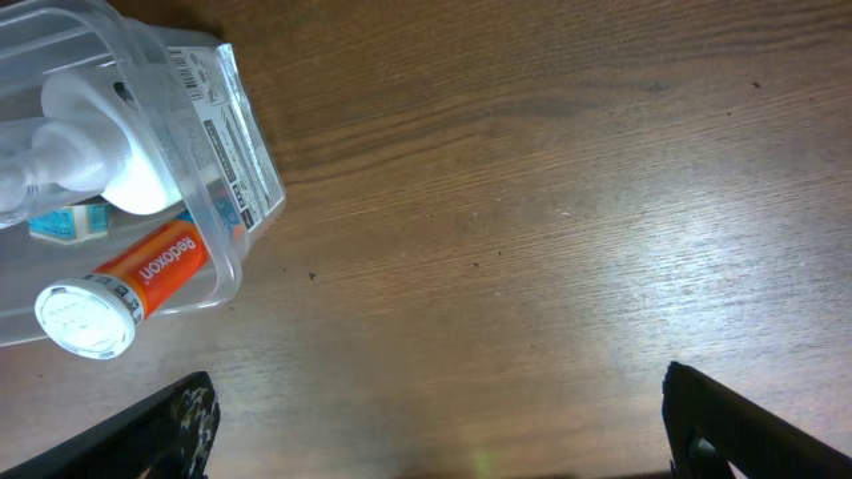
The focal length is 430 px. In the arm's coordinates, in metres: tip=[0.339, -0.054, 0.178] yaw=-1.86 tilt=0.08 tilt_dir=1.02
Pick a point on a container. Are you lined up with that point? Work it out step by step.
Container: at (63, 37)
Spot straight below the gripper: (448, 174)
Offset right in the image ≈ -0.148 m
Offset up in the image ≈ 0.075 m
Image right, in the arm's axes = (cos(yaw), sin(yaw)) = (cos(-1.86), sin(-1.86)) = (-0.285, -0.958)
Image up, in the arm's axes = (-sin(yaw), cos(yaw)) = (0.958, -0.285)
Move = offset right × image right + offset up × image up = -0.148 × (-0.285, -0.958) + 0.075 × (0.958, -0.285) = (0.114, 0.120) m
Goal = tip + move = (0.339, -0.054) + (0.114, 0.120) = (0.453, 0.066) m
Length of the move = √(0.114² + 0.120²) = 0.166 m
Lined up (within 0.02 m)? 0.166 ≥ 0.02, so no
